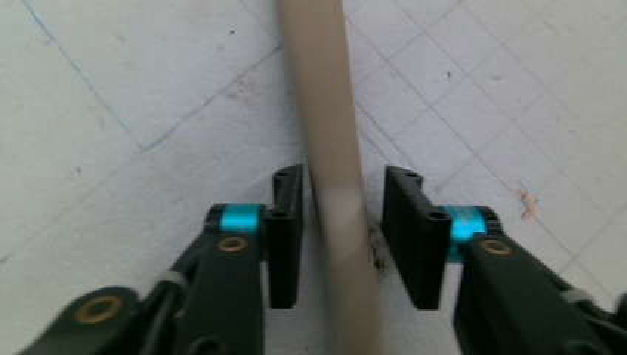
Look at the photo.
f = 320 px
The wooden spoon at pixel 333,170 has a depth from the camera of 8.9 centimeters.
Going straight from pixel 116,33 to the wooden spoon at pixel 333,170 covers 10.1 centimeters.
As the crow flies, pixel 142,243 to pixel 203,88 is 5.9 centimeters.
